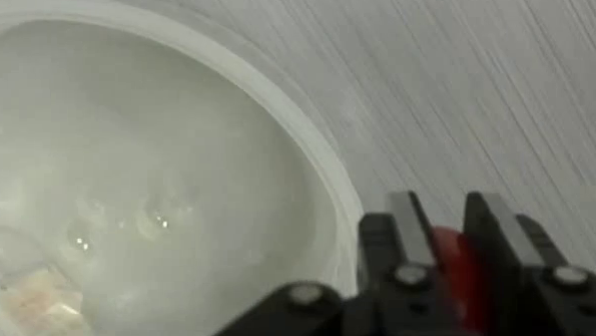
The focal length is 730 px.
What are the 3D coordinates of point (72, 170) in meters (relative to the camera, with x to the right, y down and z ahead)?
(-0.118, 0.001, 0.388)

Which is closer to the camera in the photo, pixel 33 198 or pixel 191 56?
pixel 191 56

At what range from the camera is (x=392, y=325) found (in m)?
0.11

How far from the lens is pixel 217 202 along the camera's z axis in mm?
382

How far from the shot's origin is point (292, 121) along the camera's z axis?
30.3 cm

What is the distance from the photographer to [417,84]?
0.33m

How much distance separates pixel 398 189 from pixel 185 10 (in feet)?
0.44

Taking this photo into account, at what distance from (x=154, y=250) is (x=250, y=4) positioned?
15.1cm

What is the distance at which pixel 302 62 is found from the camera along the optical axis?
0.34m

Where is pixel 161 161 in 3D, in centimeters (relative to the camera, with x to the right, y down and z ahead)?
(-6.9, -0.3, 37.5)

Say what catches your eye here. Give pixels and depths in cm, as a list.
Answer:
- red handle (464, 266): 16.0 cm

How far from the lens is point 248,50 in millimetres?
341

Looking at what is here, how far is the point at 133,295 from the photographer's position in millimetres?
426

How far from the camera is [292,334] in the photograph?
11.0 cm

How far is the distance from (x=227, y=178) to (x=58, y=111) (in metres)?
0.09

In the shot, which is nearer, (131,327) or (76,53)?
(76,53)

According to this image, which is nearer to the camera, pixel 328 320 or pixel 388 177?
pixel 328 320

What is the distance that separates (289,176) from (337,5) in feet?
0.29
